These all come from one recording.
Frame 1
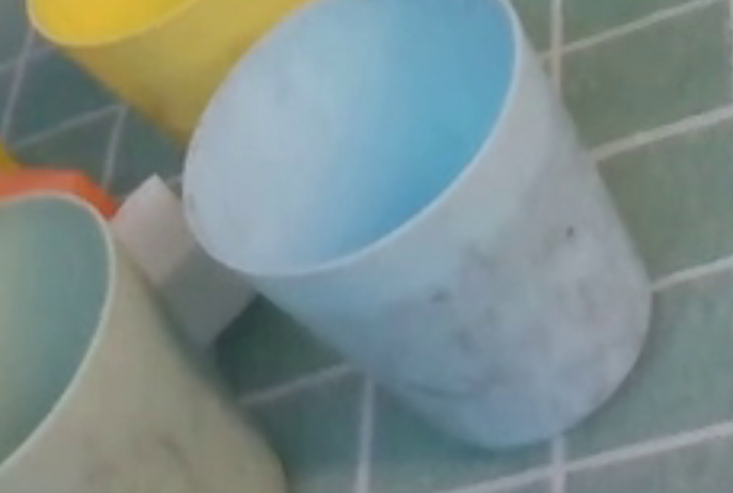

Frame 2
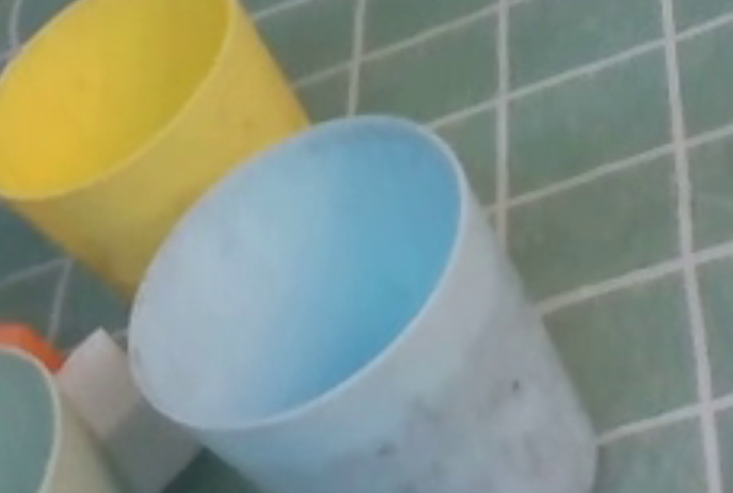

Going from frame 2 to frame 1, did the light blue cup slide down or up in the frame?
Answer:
Up
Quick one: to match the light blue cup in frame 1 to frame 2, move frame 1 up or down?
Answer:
Down
